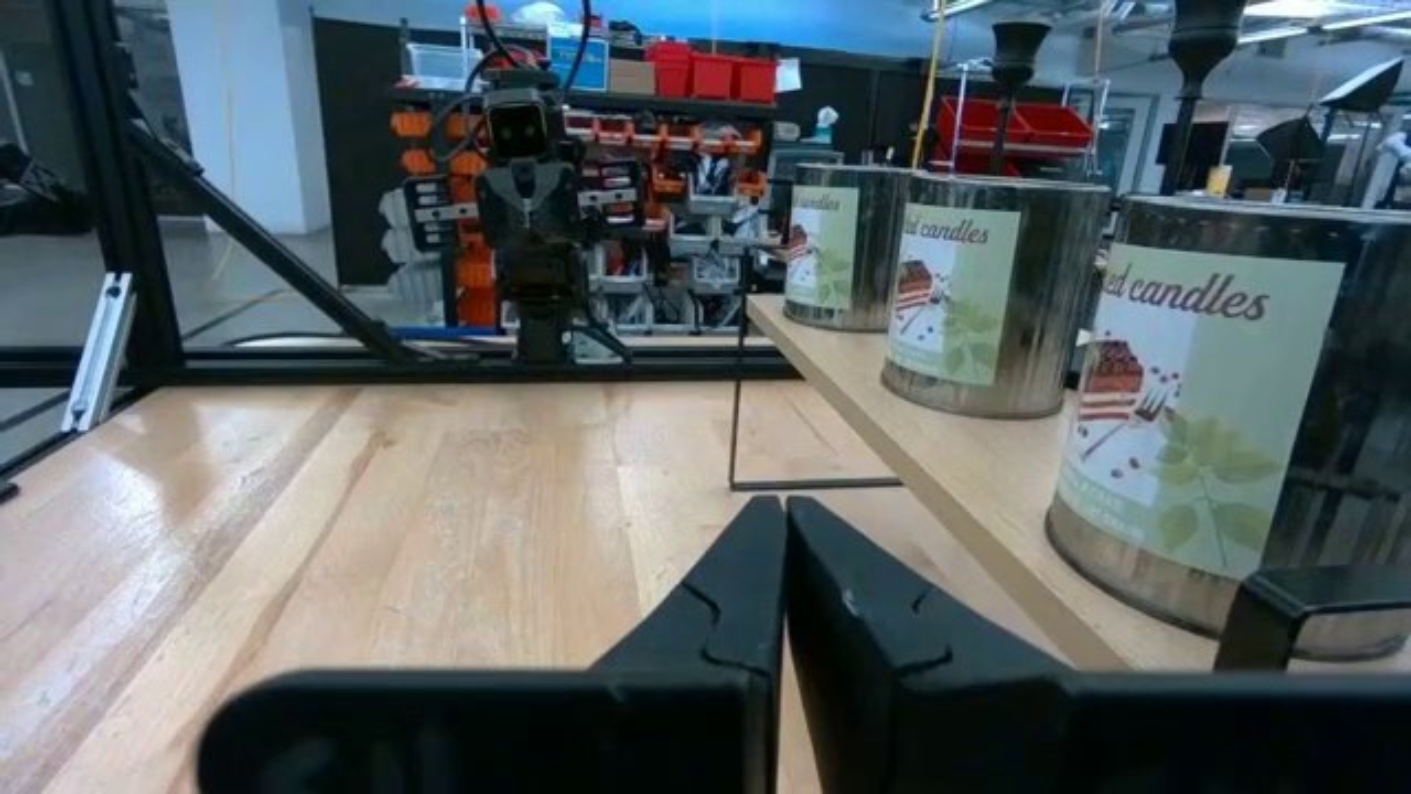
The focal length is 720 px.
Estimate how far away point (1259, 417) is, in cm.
13.9
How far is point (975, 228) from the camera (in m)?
0.262
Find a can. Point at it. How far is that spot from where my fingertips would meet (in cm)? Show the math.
Where the fingertips would meet: pixel (776, 525), depth ~ 10.9 cm
Can: pixel (997, 252), depth ~ 26.1 cm
Forward = object depth - fingertip depth = 26.1 - 10.9 = 15.2 cm
Right of the fingertips ~ 9.5 cm
Down from the fingertips ~ -7.3 cm
Distance = sqrt(forward**2 + right**2 + down**2) = sqrt(15.2**2 + 9.5**2 + (-7.3)**2) = 19.4 cm
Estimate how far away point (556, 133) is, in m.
0.582
